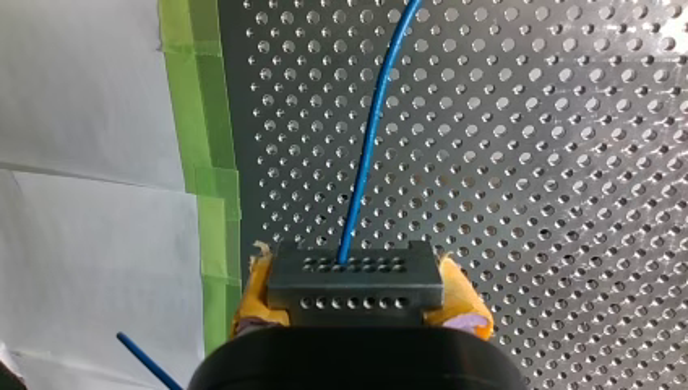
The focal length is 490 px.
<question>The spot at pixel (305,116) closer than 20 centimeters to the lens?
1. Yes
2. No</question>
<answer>2.</answer>
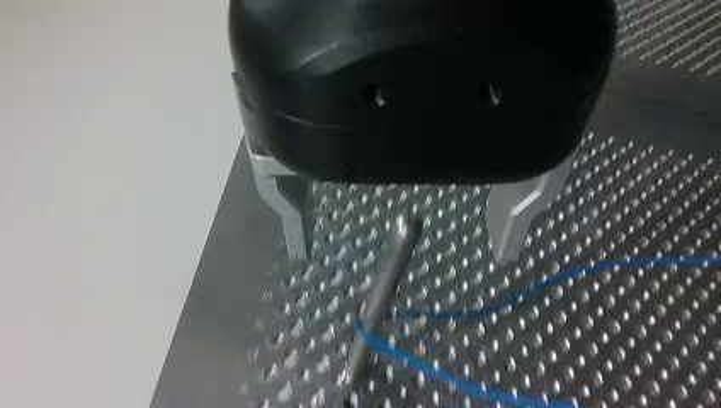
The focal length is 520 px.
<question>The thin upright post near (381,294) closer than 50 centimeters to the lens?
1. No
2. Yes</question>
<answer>2.</answer>
